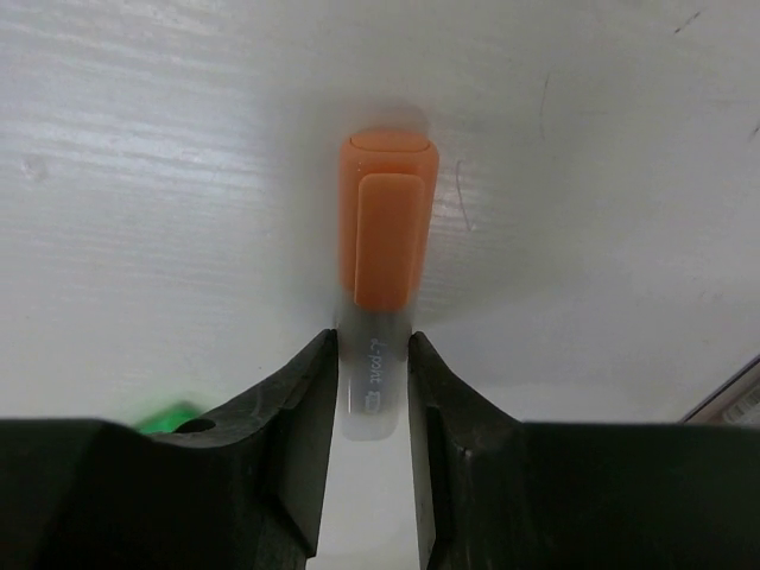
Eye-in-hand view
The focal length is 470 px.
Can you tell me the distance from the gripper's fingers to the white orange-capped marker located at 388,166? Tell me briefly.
The white orange-capped marker located at 388,166 is located 0.064m from the end effector's fingertips.
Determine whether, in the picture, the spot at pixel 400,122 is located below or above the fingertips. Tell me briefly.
The spot at pixel 400,122 appears above the fingertips in the picture.
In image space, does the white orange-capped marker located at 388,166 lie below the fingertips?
No.
